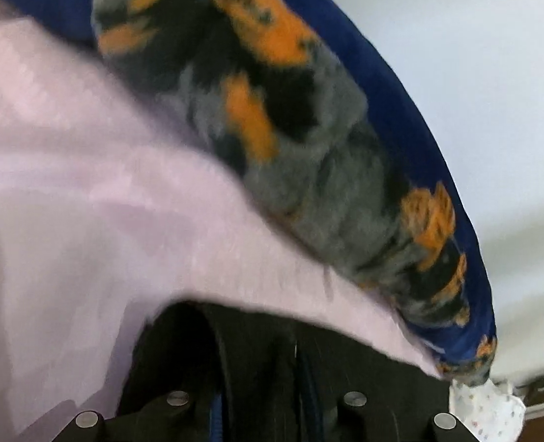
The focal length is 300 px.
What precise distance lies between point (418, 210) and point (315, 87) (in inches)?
4.32

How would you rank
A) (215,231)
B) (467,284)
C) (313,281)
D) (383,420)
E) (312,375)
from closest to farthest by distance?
(383,420) → (312,375) → (215,231) → (313,281) → (467,284)

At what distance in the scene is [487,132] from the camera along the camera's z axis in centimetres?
27.4

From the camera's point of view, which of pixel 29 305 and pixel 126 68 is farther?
pixel 126 68

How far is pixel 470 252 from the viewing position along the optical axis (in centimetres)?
26.7

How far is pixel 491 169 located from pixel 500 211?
84 millimetres

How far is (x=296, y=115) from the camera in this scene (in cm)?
13.5

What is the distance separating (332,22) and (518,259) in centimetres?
51.8

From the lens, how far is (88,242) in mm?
87

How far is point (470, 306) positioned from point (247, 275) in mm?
300

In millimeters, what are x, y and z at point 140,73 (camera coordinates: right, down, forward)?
(-55, -65, 110)

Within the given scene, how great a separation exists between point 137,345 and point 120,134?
0.082m

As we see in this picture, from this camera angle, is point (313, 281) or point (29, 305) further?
point (313, 281)

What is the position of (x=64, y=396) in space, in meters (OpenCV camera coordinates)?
(-0.064, 0.051, 0.064)

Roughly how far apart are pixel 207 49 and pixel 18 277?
0.357 ft

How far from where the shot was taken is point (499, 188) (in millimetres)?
322

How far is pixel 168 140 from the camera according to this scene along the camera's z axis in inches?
5.03

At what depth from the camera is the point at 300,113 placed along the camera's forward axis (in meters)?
0.136

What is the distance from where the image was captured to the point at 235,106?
12.7cm

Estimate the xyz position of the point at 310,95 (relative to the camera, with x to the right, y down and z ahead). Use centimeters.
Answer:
(1.8, -6.0, 13.3)

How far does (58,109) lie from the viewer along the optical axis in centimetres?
8.7

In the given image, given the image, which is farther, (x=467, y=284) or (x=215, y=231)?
(x=467, y=284)

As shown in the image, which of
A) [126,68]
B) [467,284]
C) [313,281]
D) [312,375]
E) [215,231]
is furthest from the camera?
[467,284]
